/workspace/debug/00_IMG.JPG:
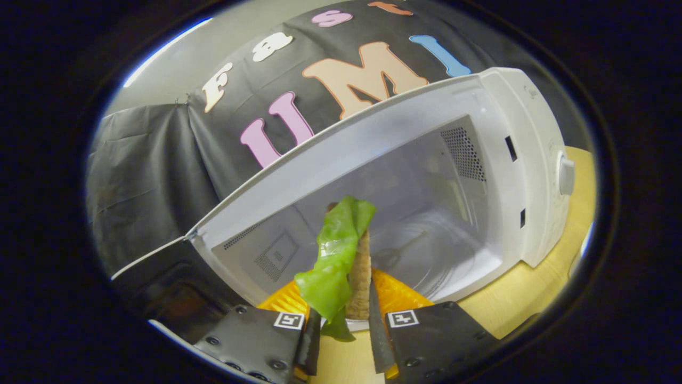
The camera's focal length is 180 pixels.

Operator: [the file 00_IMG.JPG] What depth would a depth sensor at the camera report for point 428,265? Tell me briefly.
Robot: 7.8 in or so.
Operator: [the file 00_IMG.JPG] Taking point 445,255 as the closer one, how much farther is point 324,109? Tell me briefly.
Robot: 12.0 in more distance.
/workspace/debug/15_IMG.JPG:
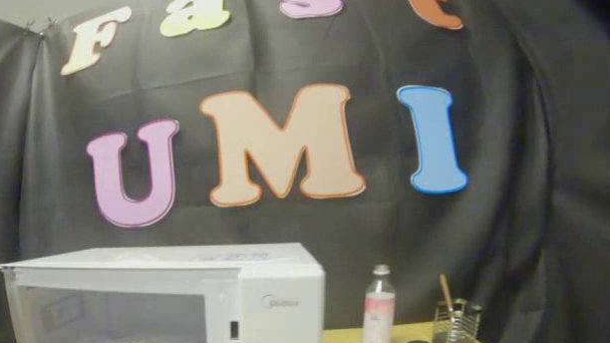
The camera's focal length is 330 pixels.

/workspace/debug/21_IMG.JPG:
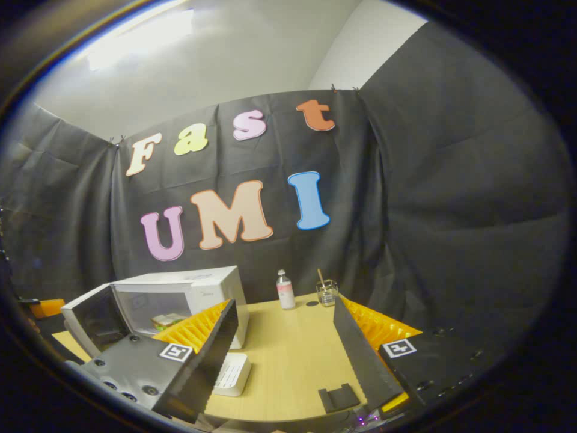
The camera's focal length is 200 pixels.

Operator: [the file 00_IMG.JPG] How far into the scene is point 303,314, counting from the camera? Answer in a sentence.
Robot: Its depth is about 2.7 in.
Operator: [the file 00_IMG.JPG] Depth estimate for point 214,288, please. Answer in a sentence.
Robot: I'd say 18.9 in.
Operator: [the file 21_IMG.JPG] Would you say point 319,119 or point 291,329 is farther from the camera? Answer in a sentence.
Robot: Point 319,119 sits farther back.
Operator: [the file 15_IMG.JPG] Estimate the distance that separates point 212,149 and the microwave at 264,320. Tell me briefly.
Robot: ~23.5 in
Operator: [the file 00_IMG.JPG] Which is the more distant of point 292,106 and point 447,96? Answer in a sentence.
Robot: Point 292,106 sits farther back.
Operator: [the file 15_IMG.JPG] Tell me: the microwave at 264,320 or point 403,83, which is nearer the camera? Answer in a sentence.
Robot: I'd say the microwave at 264,320.
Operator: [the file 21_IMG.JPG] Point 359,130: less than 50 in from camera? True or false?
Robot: true
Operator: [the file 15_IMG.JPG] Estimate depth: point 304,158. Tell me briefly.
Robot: 30.6 in from the camera.
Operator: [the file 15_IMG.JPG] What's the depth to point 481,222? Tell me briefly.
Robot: 29.1 in from the camera.
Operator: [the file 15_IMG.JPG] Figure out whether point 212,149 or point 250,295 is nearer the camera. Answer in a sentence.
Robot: The nearer one is point 250,295.
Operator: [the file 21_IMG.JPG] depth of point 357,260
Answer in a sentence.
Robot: It's roughly 35.3 in from the lens.
